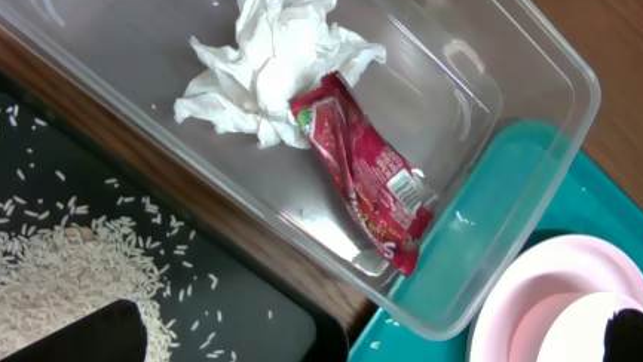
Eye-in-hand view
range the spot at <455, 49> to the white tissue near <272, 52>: 150mm
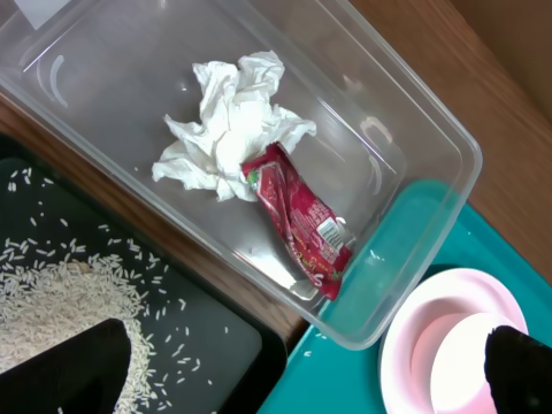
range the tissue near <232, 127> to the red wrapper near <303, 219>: 92mm
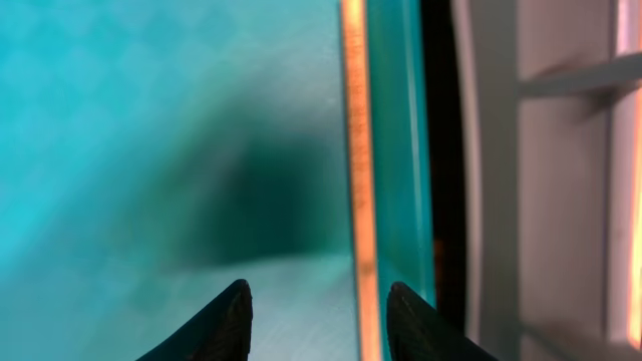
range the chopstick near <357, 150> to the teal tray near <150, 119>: 73mm
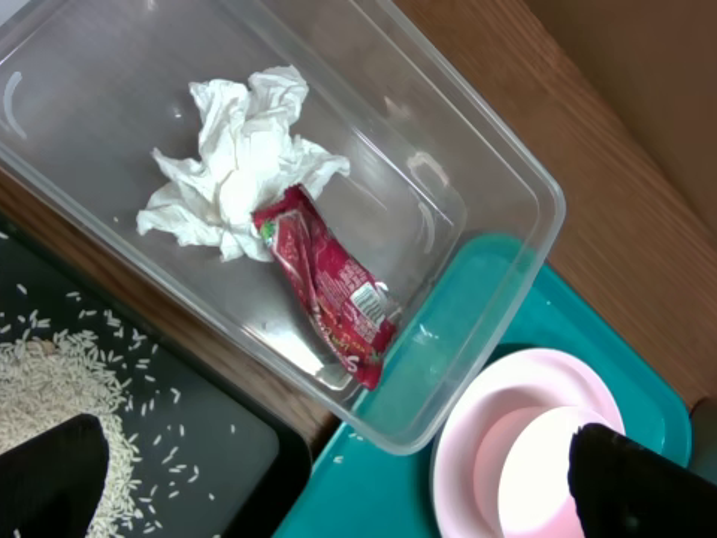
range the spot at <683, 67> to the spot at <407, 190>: 248mm
